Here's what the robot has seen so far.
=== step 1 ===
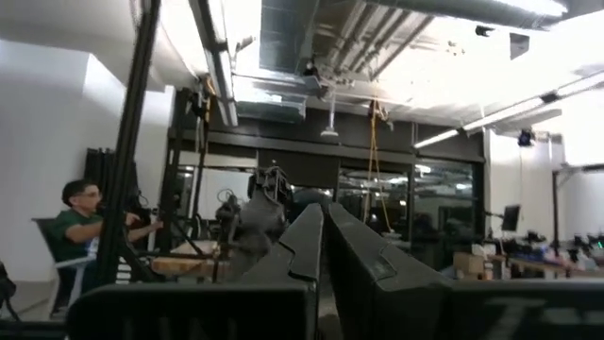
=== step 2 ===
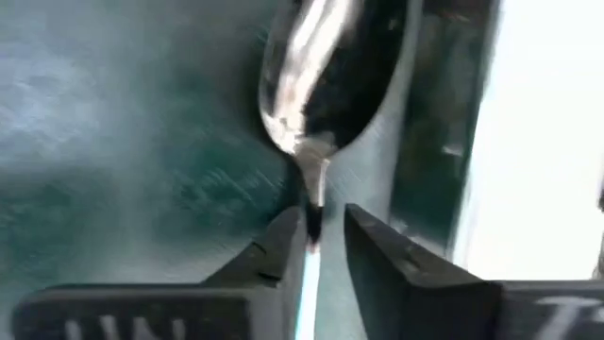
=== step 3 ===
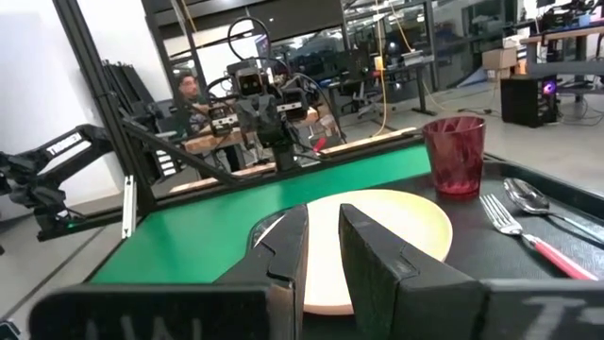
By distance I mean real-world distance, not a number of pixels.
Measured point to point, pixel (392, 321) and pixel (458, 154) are 0.45 m apart.
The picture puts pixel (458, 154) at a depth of 0.45 m.
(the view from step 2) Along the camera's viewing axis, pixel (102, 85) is 0.08 m out.
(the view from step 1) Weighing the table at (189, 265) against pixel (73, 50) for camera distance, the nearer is the table at (189, 265).
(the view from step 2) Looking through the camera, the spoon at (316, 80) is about 0.09 m away.
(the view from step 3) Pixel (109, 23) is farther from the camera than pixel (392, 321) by 3.72 m.
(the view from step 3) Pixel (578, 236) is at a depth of 0.35 m.
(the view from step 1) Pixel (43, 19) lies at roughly 3.26 m from the camera.
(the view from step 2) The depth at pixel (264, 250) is 0.07 m.
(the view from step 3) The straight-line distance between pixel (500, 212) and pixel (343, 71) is 4.28 m.
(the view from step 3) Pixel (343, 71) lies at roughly 4.42 m from the camera.
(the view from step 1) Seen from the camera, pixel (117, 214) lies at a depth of 0.76 m.
